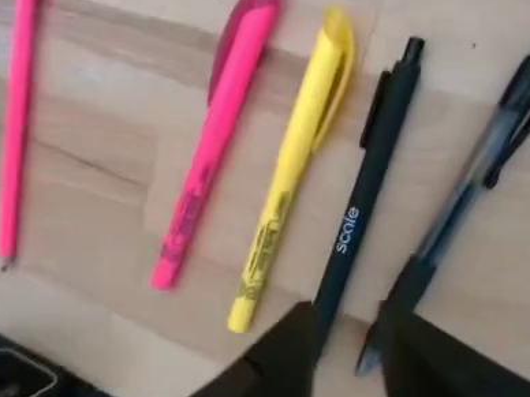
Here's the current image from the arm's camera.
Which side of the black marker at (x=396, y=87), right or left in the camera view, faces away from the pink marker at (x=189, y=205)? right
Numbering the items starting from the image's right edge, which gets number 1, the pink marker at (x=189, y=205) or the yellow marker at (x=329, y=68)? the yellow marker
